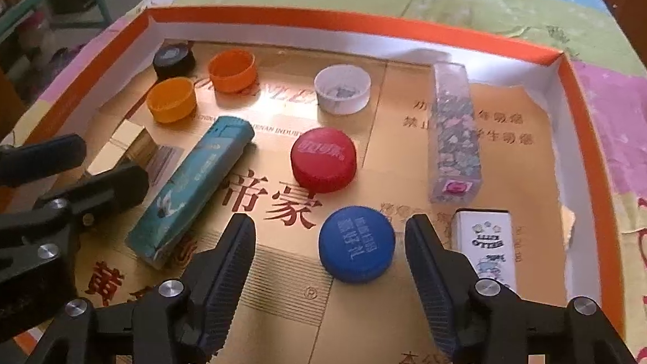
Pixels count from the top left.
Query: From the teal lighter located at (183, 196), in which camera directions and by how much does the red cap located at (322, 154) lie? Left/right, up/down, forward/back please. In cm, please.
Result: 6.0cm right, 1.8cm up, 1.1cm forward.
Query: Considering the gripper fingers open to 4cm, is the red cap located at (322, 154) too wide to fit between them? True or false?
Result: False.
